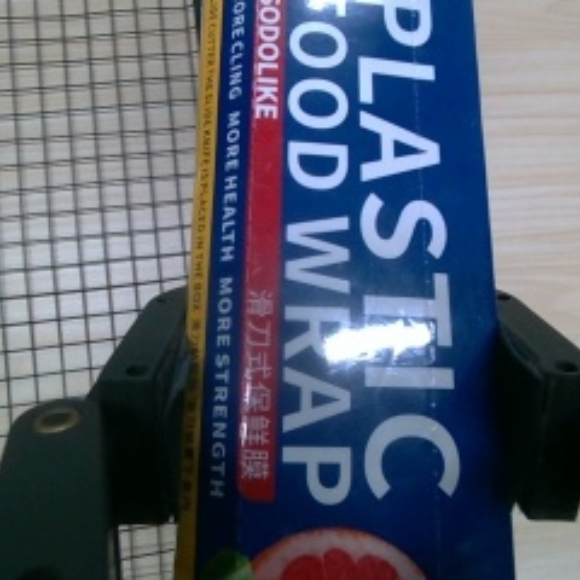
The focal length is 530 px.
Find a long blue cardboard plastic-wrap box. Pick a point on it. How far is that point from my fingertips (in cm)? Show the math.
Where the fingertips would meet: pixel (322, 325), depth ≈ 11.4 cm
Long blue cardboard plastic-wrap box: pixel (344, 457), depth ≈ 8.0 cm
Ahead = object depth − fingertip depth = 8.0 − 11.4 = -3.4 cm
Right of the fingertips ≈ 0.1 cm
Down from the fingertips ≈ 1.8 cm
Total distance = √(ahead² + right² + down²) = √((-3.4)² + 0.1² + 1.8²) = 3.8 cm
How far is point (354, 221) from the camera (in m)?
0.089
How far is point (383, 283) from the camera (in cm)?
8.7
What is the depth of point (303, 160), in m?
0.090
